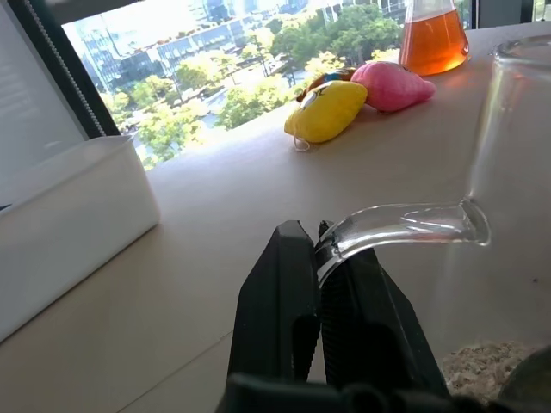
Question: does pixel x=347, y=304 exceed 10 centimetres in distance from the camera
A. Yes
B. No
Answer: B

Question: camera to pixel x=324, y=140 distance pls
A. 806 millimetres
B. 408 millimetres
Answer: B

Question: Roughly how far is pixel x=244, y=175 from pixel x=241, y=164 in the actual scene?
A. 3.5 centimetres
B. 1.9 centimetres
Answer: A

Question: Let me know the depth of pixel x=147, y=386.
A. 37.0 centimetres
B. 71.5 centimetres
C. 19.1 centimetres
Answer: C

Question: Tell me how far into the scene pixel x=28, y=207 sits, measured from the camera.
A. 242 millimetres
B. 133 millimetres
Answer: A

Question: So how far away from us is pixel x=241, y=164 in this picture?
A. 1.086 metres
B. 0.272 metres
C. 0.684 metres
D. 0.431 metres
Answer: D

